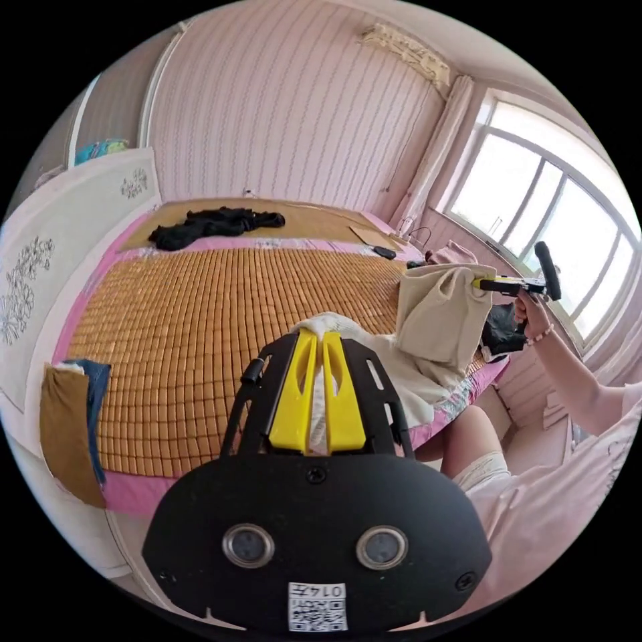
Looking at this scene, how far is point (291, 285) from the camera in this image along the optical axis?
0.673 metres

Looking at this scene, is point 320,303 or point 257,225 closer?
point 320,303

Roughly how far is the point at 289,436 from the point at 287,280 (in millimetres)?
674

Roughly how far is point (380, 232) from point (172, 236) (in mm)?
1468

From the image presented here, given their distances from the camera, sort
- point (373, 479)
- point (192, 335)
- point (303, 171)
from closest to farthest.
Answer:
1. point (373, 479)
2. point (192, 335)
3. point (303, 171)

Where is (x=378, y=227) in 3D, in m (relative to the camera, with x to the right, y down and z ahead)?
(0.512, -0.918, 1.534)

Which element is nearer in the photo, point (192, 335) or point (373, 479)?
point (373, 479)

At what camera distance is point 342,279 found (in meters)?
0.786

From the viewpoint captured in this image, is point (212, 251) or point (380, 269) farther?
point (380, 269)

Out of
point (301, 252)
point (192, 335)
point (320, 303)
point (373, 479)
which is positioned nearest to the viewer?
point (373, 479)

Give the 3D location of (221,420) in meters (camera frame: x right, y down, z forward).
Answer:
(-0.212, 0.194, 0.329)

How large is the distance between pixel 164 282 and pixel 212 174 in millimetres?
1317

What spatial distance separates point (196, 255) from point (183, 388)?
0.592 meters

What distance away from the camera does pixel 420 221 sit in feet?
5.872

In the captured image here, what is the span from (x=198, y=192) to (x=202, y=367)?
168.5cm

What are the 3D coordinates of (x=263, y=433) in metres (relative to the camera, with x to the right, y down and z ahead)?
(-0.022, 0.039, 0.062)

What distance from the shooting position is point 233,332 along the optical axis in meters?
0.479

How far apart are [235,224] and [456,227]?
1966 mm

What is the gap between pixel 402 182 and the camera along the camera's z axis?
164.0cm

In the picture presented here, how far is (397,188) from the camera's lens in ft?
5.561

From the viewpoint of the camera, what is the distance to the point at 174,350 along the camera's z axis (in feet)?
1.295

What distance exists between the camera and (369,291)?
77.5cm

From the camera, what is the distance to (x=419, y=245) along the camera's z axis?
139.2 centimetres
